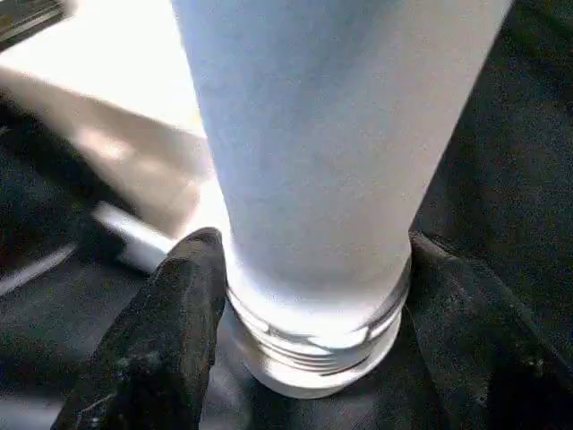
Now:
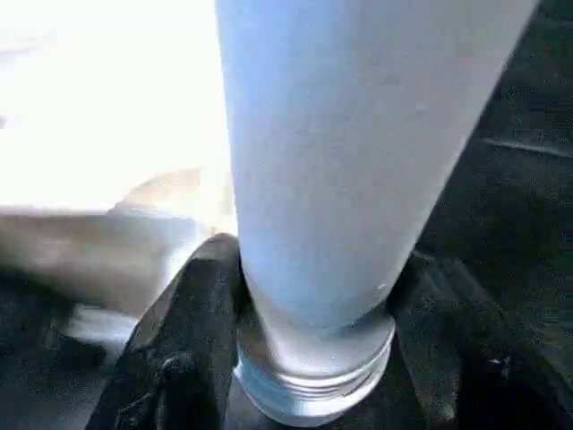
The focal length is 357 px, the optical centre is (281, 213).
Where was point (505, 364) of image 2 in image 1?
on the gripper
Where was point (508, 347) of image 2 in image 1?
on the gripper
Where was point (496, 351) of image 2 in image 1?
on the gripper
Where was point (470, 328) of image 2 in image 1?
on the gripper
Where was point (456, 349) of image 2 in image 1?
on the gripper
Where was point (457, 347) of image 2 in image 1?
on the gripper
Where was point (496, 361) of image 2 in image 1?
on the gripper
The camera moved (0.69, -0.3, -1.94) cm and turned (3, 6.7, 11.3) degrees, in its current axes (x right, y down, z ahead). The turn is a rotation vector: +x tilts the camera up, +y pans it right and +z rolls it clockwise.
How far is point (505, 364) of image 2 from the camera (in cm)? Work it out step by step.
Match in image 1: it moves with the camera, so can't triangulate
Depth ≈ 6.0 cm
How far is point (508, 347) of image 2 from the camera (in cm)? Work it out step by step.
Match in image 1: it moves with the camera, so can't triangulate
Depth ≈ 6.2 cm
